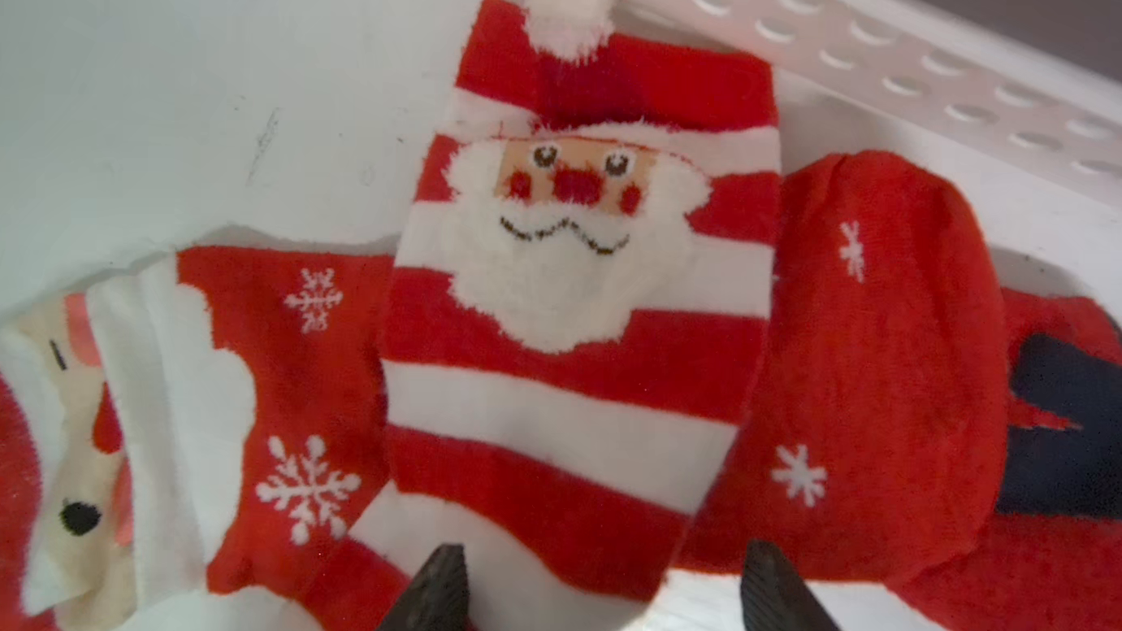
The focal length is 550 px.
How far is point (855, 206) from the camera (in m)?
0.114
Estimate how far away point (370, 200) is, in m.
0.138
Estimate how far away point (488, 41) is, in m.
0.127
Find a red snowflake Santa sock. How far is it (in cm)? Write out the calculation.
Location: (153, 447)
Edge pixels: (131, 275), (205, 586)
Size in pixels = √((205 − 131)² + (586 − 275)²) = 320 px
Real size ≈ 7.1 cm
Distance from the camera = focal length × real size ÷ size in pixels = 550 × 7.1 ÷ 320 = 12.2 cm
